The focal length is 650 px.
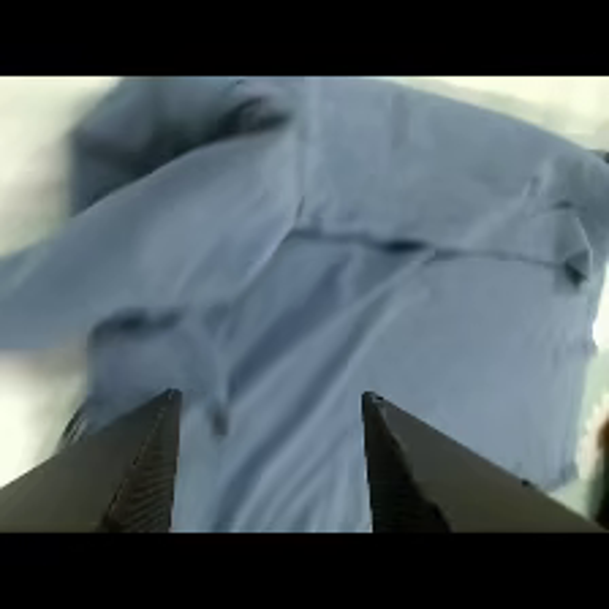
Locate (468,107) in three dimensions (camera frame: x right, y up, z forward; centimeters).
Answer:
(11.7, 13.2, 41.3)

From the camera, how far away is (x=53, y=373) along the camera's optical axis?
29.2 cm

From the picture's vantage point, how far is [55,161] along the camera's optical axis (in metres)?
0.27

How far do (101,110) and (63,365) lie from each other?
0.371 ft

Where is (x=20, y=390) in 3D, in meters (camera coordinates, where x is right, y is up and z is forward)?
(-0.115, -0.033, 0.285)

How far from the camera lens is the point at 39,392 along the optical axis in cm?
29.1

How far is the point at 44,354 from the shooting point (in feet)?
0.94

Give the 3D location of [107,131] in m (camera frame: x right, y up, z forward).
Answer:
(-0.075, 0.078, 0.276)

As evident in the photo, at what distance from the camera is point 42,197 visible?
268 millimetres

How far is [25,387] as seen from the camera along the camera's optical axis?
0.29m

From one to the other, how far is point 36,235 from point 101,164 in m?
0.04

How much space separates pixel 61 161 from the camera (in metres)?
0.27

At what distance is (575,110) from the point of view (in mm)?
508

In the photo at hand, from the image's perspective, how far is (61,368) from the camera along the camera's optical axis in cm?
29.4
